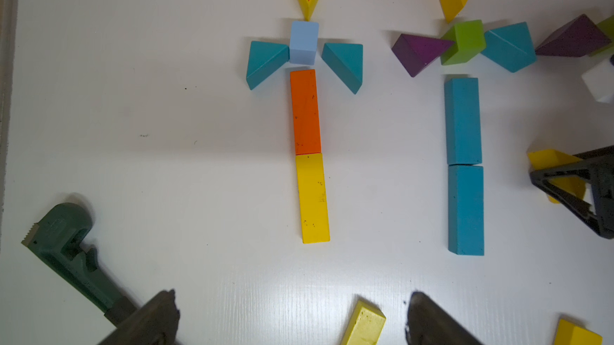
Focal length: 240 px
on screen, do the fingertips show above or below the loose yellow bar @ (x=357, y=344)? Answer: In the picture, the fingertips are above the loose yellow bar @ (x=357, y=344).
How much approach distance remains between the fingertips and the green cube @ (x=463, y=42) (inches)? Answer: 8.5 in.
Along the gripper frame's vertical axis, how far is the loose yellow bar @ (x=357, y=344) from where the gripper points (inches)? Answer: Move the gripper 6.8 in down.
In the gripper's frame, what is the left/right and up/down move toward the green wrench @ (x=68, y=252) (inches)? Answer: In the gripper's own frame, pointing the fingers straight at the green wrench @ (x=68, y=252) calls for a shift of 9.5 in left and 4.0 in down.
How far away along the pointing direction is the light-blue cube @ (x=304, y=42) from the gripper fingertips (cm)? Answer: About 22.0 cm, forward only.
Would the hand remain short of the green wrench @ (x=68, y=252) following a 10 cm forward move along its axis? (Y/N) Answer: Y
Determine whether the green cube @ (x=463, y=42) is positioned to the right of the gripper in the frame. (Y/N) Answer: Y
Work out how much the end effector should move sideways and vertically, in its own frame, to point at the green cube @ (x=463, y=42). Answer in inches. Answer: Aligning the claw with the green cube @ (x=463, y=42) in the gripper's own frame takes 7.1 in right and 3.5 in up.
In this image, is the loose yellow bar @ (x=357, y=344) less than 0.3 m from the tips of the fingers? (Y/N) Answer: Y
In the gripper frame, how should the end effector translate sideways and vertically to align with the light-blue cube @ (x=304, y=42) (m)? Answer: It's 0.013 m right and 0.089 m up in the gripper's frame.
